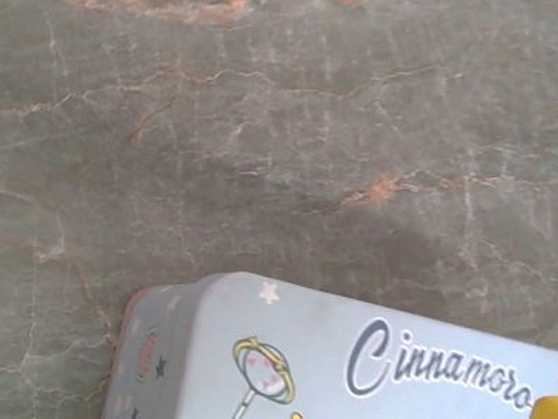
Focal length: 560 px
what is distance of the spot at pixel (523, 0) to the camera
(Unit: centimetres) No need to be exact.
Judging by eye, the spot at pixel (523, 0) is 37cm from the camera.
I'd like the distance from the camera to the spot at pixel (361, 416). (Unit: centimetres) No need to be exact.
The estimated depth of the spot at pixel (361, 416) from the camera is 16cm.
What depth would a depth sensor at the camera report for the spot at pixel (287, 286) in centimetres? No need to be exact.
From where the picture was taken, the spot at pixel (287, 286) is about 16cm away.
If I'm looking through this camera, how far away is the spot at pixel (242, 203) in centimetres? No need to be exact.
From the viewpoint of this photo, the spot at pixel (242, 203) is 24cm away.
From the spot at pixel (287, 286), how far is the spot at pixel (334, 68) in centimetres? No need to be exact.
The straight-line distance between the spot at pixel (287, 286) and the spot at pixel (334, 68) is 15cm.
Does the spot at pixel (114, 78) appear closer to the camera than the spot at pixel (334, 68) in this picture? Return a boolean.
True
